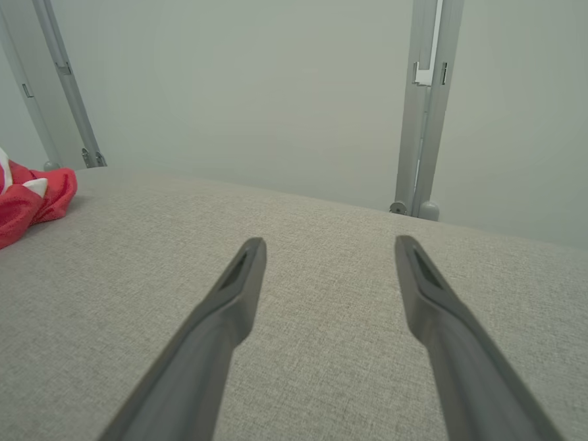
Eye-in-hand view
### Estimate how far from the lens the grey metal post at [433, 117] is. Roughly is fine.
0.53 meters

### Is point [151, 135] in excess of 0.5 meters from the lens? Yes or no?
Yes

### What's the camera's distance to point [548, 397]? Roughly is fine.
0.16 meters

### Between point [60, 307] and point [415, 18], which is at greater depth?
Point [415, 18]

### How far apart, point to point, are point [556, 299] and the grey metal post at [433, 117]? Roughly is fine.
0.39 meters

### How far from the camera would you say point [563, 81] is? Roughly is fine.
0.43 meters

